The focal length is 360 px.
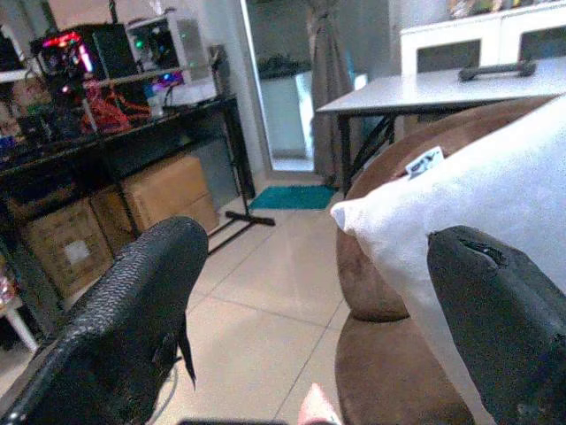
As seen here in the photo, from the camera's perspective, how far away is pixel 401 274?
1.030 ft

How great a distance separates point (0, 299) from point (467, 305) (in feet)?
5.084

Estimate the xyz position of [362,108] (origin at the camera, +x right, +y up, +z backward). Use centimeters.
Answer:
(21.5, 29.2, -101.9)

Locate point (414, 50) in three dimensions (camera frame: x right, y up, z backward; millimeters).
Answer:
(527, 665, -1477)

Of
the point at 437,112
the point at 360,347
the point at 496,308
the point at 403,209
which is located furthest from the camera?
the point at 437,112

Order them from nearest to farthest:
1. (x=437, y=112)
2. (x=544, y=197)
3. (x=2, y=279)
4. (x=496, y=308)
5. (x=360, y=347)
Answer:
(x=496, y=308) → (x=544, y=197) → (x=360, y=347) → (x=437, y=112) → (x=2, y=279)

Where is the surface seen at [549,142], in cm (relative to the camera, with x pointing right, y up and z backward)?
(18.7, 4.9, -25.4)

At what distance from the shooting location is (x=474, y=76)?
1.124 meters

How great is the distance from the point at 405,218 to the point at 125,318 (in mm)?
270

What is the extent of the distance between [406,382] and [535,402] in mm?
592

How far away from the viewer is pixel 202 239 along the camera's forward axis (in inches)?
3.52

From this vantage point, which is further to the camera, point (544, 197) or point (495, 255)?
point (544, 197)

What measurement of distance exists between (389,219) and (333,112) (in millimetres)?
804

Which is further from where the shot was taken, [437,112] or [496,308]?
[437,112]

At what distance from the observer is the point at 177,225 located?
0.089 meters

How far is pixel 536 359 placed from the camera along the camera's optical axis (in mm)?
62

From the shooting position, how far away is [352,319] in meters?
0.773

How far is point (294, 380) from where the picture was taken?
1081mm

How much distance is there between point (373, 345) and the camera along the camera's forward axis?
2.207ft

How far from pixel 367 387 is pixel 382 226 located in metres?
0.410

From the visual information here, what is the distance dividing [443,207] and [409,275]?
0.066 m

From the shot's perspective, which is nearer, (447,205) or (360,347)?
(447,205)

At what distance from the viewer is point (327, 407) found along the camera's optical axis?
622 mm
